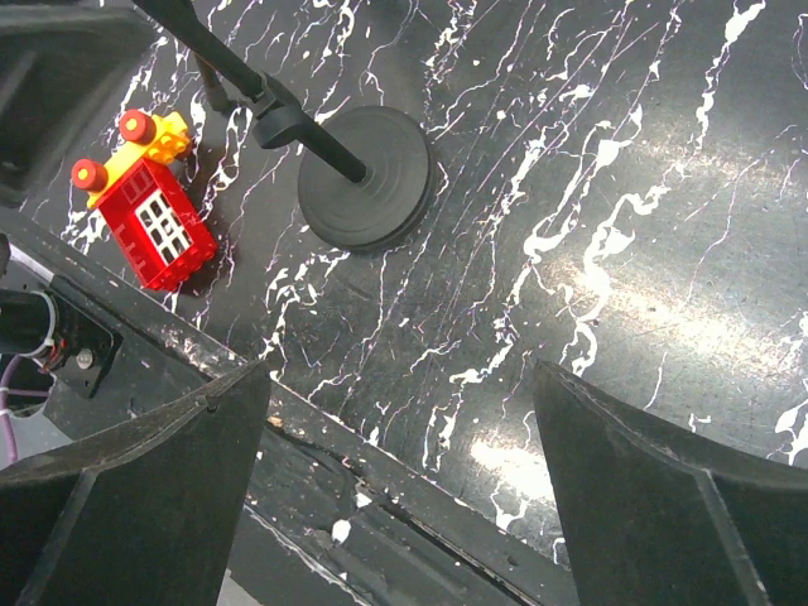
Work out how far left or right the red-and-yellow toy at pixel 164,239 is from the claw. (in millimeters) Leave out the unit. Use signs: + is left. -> +220
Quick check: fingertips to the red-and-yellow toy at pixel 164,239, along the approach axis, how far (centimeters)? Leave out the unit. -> 26.0
